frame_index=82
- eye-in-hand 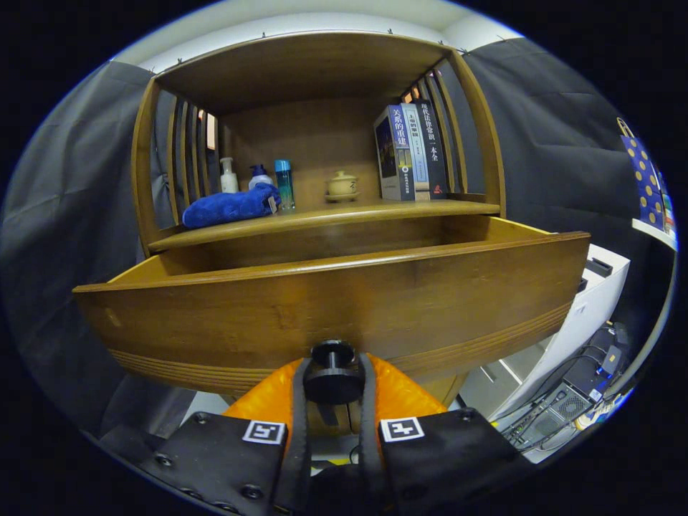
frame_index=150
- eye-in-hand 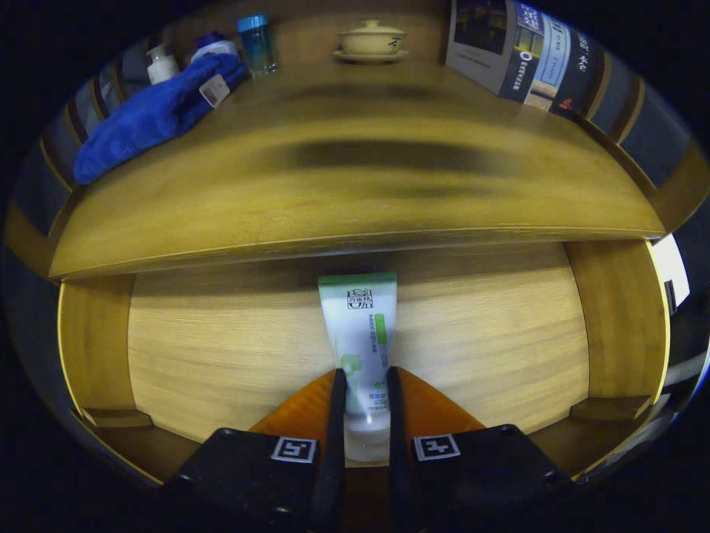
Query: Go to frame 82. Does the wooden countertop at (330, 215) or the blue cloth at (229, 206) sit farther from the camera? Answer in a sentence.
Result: Seen from the camera, of the wooden countertop at (330, 215) and the blue cloth at (229, 206) the further one is the blue cloth.
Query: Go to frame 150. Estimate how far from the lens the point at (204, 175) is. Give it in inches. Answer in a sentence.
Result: The point at (204, 175) has a depth from the camera of 4.4 inches.
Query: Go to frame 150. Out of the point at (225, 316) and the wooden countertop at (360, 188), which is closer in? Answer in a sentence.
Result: Of the point at (225, 316) and the wooden countertop at (360, 188), the shallower in depth is the wooden countertop at (360, 188).
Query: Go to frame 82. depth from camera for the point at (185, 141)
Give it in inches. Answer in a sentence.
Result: The point at (185, 141) sits 13.5 inches from the camera.
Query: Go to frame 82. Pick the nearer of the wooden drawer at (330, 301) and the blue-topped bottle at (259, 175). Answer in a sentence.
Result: Of the blue-topped bottle at (259, 175) and the wooden drawer at (330, 301), the one nearer the lens is the wooden drawer.
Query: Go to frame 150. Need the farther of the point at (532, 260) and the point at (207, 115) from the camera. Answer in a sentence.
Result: Comparing the point at (207, 115) and the point at (532, 260), the more distant object is the point at (532, 260).
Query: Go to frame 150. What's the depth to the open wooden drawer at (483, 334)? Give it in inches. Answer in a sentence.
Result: The depth at the open wooden drawer at (483, 334) is 7.0 inches.
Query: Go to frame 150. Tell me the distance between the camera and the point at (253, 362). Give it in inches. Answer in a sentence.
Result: The depth at the point at (253, 362) is 7.0 inches.
